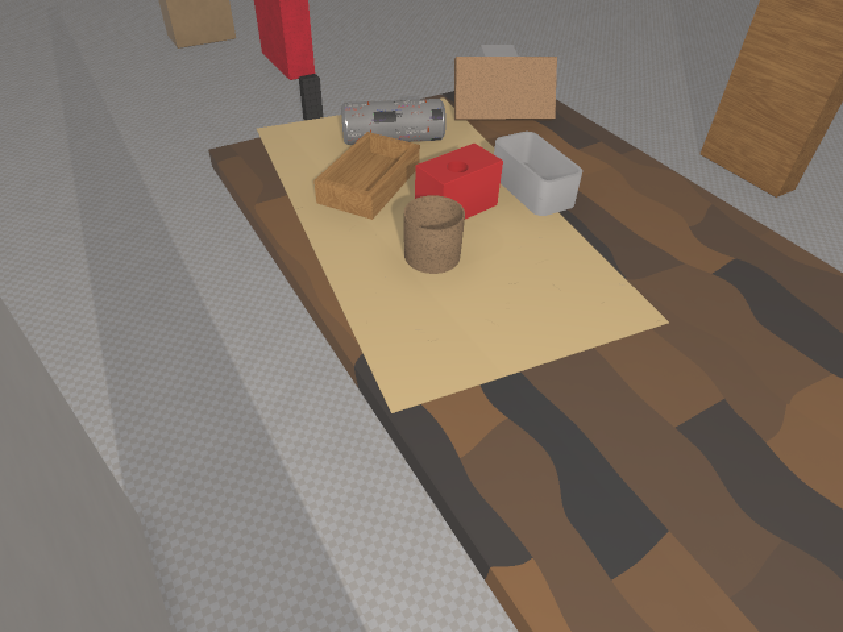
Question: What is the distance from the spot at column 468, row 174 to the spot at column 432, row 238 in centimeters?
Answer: 10.6

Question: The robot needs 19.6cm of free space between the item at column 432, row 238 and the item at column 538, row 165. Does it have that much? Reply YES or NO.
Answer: NO

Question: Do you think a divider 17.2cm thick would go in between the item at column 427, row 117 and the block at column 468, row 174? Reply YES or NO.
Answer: NO

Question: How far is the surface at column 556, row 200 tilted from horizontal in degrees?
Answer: 90

